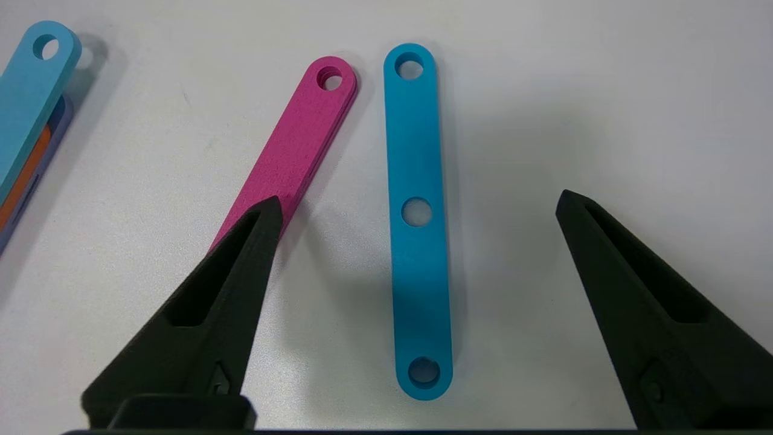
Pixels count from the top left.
**Question:** Planning a pinch grasp on the blue plastic strip seen at (420, 251): how wide is it?
**Answer:** 0.018 m

**Question:** Let me know the length of the blue plastic strip seen at (420, 251).
**Answer:** 0.117 m

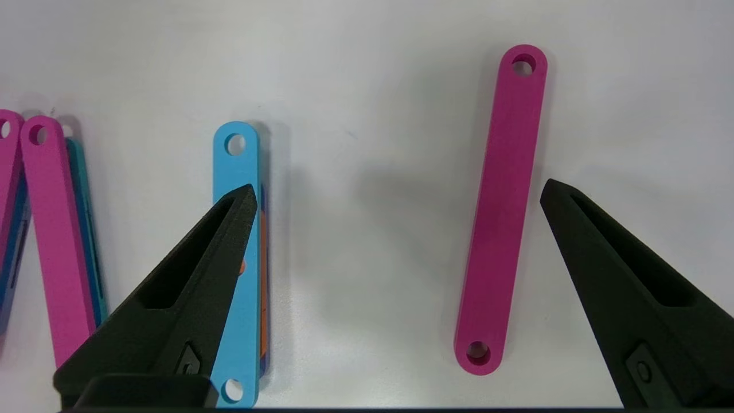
**Question:** Planning a pinch grasp on the pink bar seen at (518, 90): how wide is it?
**Answer:** 0.017 m

**Question:** Let me know the length of the pink bar seen at (518, 90).
**Answer:** 0.123 m

